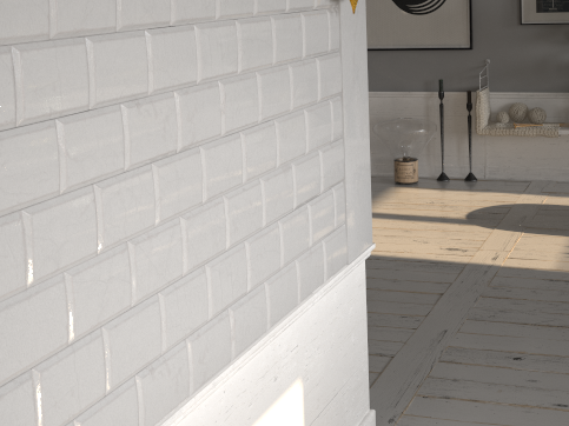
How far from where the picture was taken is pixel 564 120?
6802mm

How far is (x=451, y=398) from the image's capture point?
3.52 meters

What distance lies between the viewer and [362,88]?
300 centimetres

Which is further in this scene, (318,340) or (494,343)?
(494,343)

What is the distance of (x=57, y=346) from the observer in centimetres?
165

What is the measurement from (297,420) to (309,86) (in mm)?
840

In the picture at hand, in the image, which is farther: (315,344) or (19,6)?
(315,344)

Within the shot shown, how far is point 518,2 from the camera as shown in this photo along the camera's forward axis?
674cm

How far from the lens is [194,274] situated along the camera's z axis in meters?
2.08

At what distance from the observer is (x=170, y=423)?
2012mm

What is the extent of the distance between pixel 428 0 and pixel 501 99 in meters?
0.84

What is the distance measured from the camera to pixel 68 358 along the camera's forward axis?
169cm

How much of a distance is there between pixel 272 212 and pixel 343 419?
88 centimetres

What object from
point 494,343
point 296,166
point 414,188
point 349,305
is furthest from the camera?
point 414,188

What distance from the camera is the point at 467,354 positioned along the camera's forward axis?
3.90 m

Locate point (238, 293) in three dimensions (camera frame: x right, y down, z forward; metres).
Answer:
(-0.10, 0.17, 2.27)

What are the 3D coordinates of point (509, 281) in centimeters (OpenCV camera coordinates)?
(102, 31, 475)

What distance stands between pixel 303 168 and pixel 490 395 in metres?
1.33

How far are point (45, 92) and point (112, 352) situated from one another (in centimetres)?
48

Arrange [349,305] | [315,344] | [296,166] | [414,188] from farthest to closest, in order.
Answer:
[414,188] → [349,305] → [315,344] → [296,166]

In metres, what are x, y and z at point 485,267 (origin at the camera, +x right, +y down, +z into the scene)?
(0.96, 0.26, 4.98)

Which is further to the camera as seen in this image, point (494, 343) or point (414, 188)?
point (414, 188)

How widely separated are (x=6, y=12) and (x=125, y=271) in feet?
1.74
